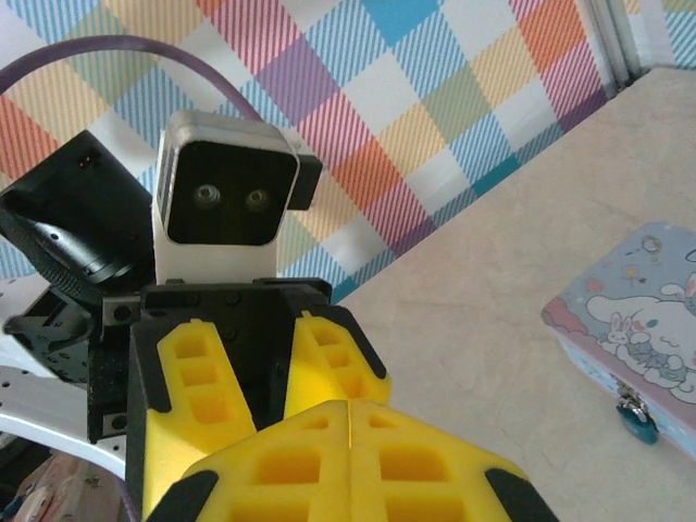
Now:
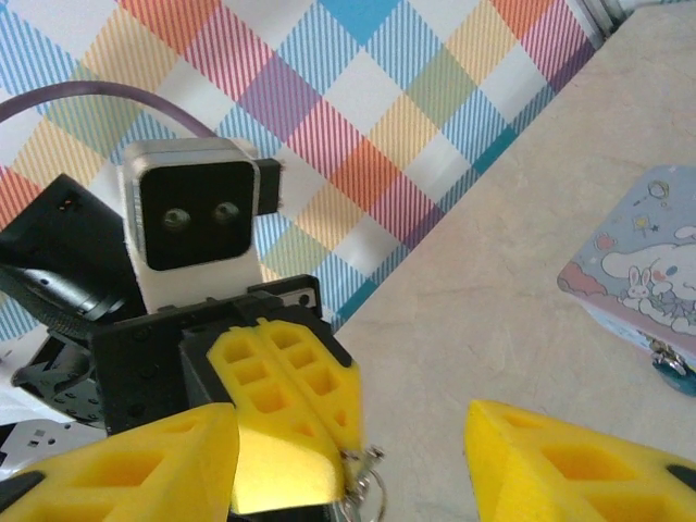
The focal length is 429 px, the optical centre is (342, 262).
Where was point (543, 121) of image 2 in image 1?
[548, 156]
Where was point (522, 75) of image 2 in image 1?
[535, 108]
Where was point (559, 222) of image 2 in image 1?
[548, 257]
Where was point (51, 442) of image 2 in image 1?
[6, 385]
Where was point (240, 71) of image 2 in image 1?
[265, 46]
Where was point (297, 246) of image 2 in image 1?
[286, 231]
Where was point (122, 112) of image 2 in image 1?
[137, 63]
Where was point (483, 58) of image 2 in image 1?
[502, 83]
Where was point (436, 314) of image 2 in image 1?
[413, 324]
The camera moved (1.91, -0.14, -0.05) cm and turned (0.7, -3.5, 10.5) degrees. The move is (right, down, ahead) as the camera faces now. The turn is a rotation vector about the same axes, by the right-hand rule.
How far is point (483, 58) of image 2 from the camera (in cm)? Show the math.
Same point in image 1: (502, 83)
Lens distortion: small
With the camera's turn undone = (502, 83) rotated by (-0.7, 3.5, -10.5) degrees = (496, 56)
Parallax in x = 496 - 483 = 13 px
Pixels from centre = 496 - 342 = 154 px
Depth = (focal length * move right - pixels from centre * move ahead) / parallax = (429 * 1.91 - 154 * (-0.05)) / 13 = (819.39 - (-7.7)) / 13 = 827.09 / 13 = 63.6 cm
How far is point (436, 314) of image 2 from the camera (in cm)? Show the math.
Same point in image 1: (413, 324)
Lens distortion: small
With the camera's turn undone = (413, 324) rotated by (-0.7, 3.5, -10.5) degrees = (451, 314)
Parallax in x = 451 - 436 = 15 px
Pixels from centre = 451 - 342 = 109 px
Depth = (focal length * move right - pixels from centre * move ahead) / parallax = (429 * 1.91 - 109 * (-0.05)) / 15 = (819.39 - (-5.45)) / 15 = 824.84 / 15 = 55.0 cm
